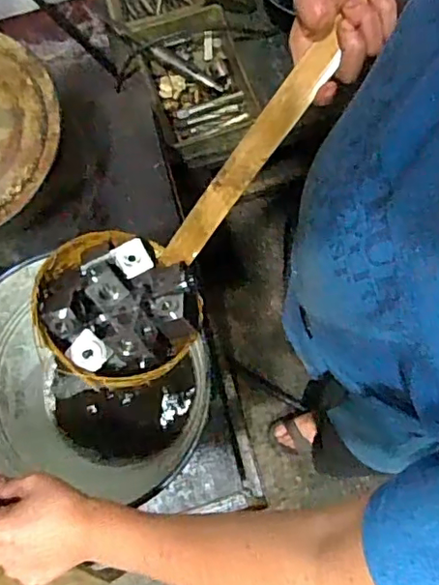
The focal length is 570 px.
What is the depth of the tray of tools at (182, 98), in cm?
103.7
